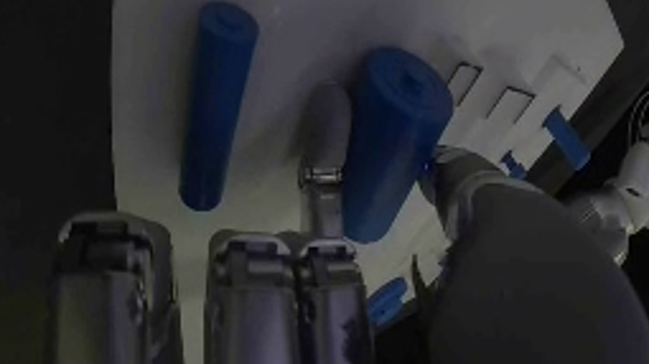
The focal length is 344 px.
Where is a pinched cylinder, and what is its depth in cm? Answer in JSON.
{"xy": [391, 135], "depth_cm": 10.2}
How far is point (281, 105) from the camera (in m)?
0.11
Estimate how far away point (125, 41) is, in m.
0.06
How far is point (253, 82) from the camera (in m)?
0.10
